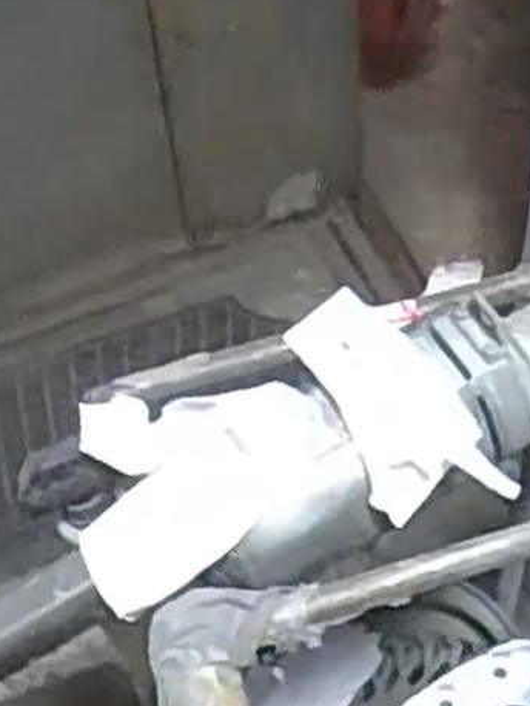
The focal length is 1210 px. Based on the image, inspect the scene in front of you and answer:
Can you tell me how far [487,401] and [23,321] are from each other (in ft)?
3.556

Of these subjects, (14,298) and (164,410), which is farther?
(14,298)

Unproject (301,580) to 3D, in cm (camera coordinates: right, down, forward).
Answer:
(2.0, 12.4, 65.4)

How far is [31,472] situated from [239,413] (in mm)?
126

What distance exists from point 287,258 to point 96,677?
2.159ft

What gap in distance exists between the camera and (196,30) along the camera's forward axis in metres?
1.562

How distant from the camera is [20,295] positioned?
1.632 m

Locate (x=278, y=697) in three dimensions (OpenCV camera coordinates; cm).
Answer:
(1.1, 30.9, 107.3)

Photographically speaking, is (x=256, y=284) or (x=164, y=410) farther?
(x=256, y=284)

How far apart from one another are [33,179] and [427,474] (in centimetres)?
107.5

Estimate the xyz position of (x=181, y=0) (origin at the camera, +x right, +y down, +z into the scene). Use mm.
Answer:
(-103, -433, 1533)

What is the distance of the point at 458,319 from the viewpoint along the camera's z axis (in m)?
0.656

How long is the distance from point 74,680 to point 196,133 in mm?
725

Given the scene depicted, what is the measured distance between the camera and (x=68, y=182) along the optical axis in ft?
5.293

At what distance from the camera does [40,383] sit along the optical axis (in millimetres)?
1632

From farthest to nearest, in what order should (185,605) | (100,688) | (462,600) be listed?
(100,688) > (462,600) > (185,605)

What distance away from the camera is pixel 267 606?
2.093ft

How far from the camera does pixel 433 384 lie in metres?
0.644

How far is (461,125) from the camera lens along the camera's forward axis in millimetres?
1896

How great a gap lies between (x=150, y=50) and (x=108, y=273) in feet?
1.000

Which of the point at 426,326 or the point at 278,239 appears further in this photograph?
the point at 278,239

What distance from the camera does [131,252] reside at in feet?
5.539

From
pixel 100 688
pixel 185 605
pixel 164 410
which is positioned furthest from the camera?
pixel 100 688
